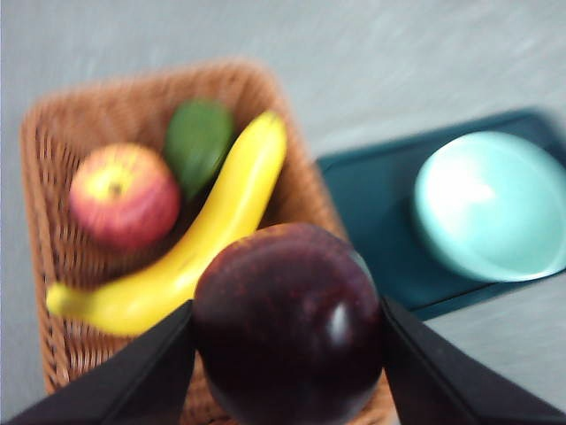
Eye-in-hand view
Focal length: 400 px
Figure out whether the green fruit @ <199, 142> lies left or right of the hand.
left
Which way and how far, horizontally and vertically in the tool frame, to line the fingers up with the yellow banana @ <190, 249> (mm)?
70 millimetres to the left, 50 millimetres down
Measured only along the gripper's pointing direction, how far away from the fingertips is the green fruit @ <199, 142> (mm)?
191 millimetres
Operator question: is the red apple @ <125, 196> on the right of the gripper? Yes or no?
no
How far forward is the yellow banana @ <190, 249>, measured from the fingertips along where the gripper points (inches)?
5.8 inches
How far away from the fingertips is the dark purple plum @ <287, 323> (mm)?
29 millimetres
